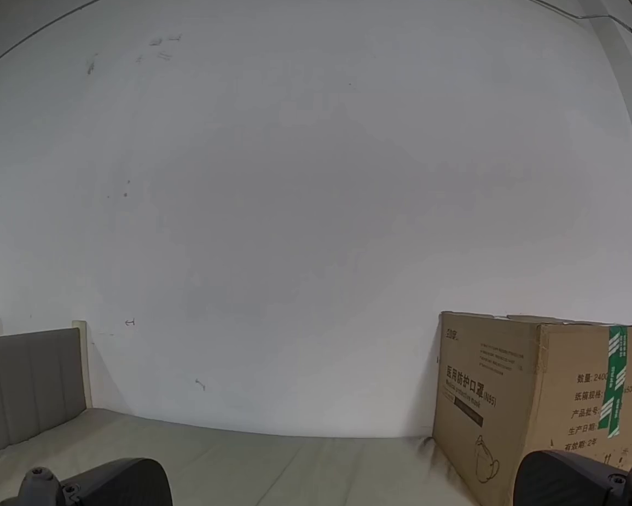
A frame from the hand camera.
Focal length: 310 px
- direct distance the surface at <403, 332>–the surface at <330, 395>: 360 mm.
- line length the surface at <427, 300> to the surface at <525, 422>: 648 mm.
- the surface at <559, 384> distance from the surface at <310, 74>: 1433 mm.
- viewer distance to the surface at <227, 473>: 711 mm.
